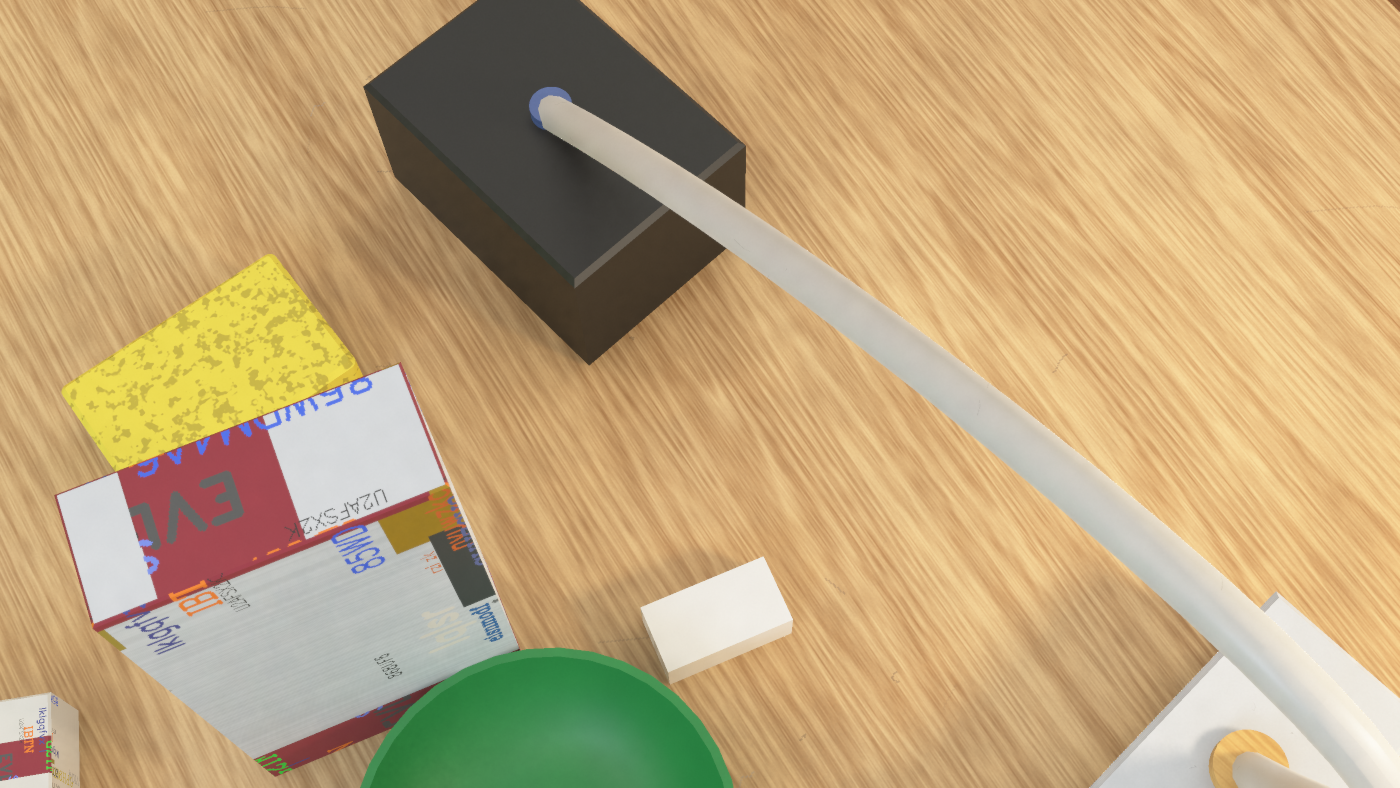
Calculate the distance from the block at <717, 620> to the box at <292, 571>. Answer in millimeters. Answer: 186 mm
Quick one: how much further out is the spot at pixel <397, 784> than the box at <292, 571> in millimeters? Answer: 121 mm
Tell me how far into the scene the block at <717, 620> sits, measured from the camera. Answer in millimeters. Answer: 579 mm
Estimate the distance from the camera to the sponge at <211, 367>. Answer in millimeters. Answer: 605 mm
